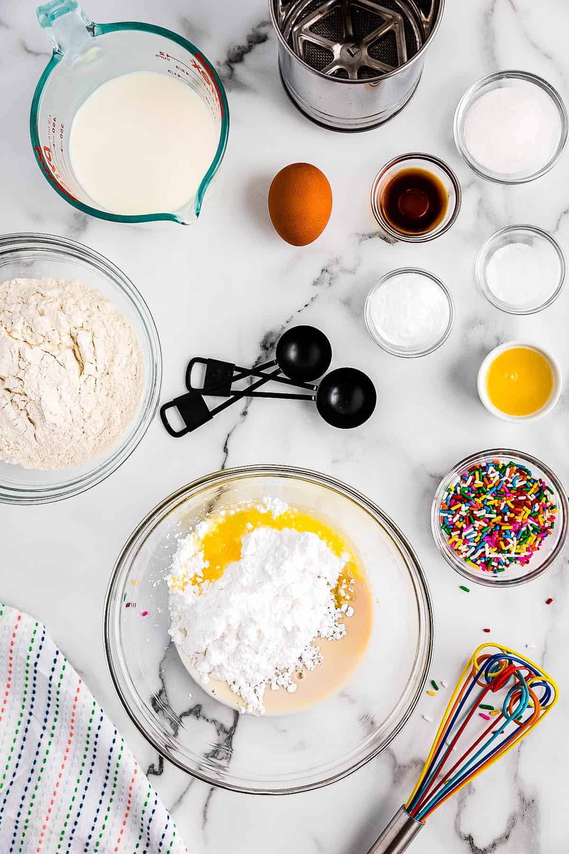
Prompt: check: width of the brown egg at (299, 203) < 0.07 m?
Options: Yes | No
Response: Yes

Prompt: check: width of the small glass bowl of vanilla extract at (416, 197) < 0.03 m?
Options: No | Yes
Response: No

Prompt: Looking at the glass bowl of salt at (409, 312), how wide is it?
Options: 0.28 m | 0.60 m | 0.06 m | 0.13 m
Response: 0.06 m

Prompt: Length of the black measuring spoon at (290, 360)?
Options: 0.13 m | 0.09 m
Response: 0.13 m

